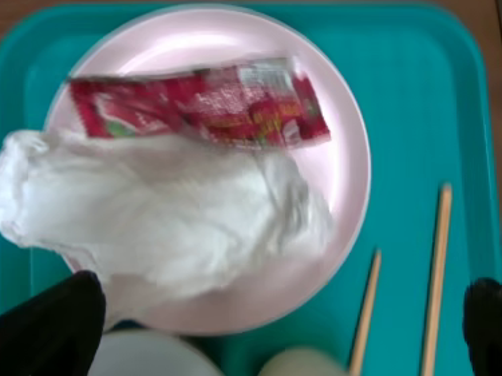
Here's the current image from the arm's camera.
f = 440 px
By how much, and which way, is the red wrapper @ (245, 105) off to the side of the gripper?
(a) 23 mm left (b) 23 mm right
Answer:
(a) 23 mm left
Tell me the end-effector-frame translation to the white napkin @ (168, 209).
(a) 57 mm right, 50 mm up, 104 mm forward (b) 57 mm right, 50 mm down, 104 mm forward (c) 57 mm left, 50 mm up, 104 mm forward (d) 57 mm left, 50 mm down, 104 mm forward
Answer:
(d) 57 mm left, 50 mm down, 104 mm forward
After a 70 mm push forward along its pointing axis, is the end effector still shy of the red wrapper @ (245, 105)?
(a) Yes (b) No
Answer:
(a) Yes
